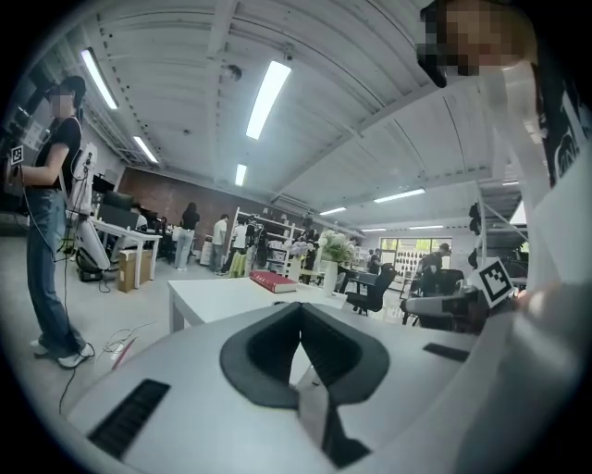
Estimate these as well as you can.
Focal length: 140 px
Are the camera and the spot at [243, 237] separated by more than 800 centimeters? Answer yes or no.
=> no
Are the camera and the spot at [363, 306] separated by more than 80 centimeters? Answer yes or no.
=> yes
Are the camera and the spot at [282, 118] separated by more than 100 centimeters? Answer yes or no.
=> yes
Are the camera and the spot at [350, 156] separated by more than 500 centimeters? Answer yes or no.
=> no
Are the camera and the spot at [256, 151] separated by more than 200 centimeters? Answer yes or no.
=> yes
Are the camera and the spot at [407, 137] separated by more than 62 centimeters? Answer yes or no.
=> yes
